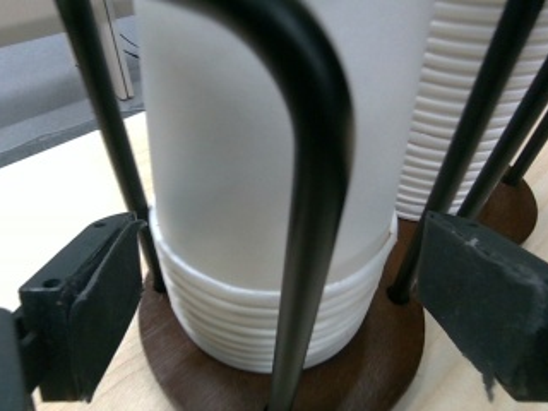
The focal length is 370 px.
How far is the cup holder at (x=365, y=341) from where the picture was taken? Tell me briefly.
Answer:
13.0 cm, roughly.
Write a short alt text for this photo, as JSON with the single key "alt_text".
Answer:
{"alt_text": "Stacks of white cups in holders with black rods and round brown bases, seen between two dark gripper fingers."}
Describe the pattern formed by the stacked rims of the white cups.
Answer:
Horizontal ridges
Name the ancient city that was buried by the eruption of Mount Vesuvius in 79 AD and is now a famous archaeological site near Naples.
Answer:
The city was Pompeii.
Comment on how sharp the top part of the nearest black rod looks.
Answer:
Blurry and out of focus
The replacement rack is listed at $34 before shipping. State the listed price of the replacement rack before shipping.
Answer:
$34
